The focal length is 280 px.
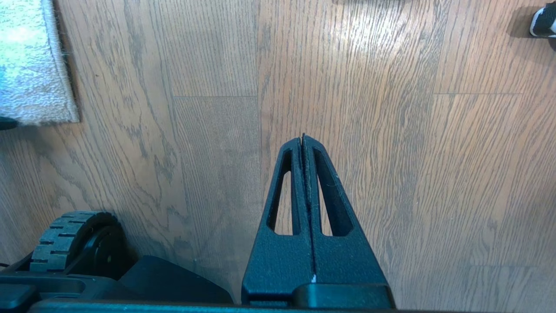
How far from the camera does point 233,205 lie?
1.544 ft

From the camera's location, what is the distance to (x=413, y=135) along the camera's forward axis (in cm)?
41.8

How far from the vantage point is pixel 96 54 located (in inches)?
15.49

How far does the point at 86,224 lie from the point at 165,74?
0.254 meters

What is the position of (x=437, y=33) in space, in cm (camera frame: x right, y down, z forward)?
(21.5, -16.4, 36.7)

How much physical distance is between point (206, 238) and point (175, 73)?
0.284 m

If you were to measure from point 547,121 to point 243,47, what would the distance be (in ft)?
1.514

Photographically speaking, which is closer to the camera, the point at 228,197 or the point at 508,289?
the point at 228,197

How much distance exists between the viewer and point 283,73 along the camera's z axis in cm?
39.1

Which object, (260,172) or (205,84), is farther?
(260,172)

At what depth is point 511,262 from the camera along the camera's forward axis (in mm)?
502

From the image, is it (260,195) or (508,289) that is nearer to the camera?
(260,195)

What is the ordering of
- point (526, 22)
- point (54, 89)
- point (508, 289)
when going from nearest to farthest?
point (526, 22)
point (54, 89)
point (508, 289)

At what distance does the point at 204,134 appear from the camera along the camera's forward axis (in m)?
0.429

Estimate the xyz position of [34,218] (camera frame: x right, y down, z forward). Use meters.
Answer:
(-0.442, 0.114, 0.504)

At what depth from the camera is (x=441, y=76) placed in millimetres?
387

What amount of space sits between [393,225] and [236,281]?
309 mm

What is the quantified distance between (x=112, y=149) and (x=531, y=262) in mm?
762

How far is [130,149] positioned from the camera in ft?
1.457

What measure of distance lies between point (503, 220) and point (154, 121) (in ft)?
1.970

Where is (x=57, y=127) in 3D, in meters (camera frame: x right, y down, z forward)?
(-0.347, -0.047, 0.437)

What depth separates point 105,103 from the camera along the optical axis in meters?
0.419

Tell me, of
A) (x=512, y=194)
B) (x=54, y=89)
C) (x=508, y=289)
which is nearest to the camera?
(x=54, y=89)
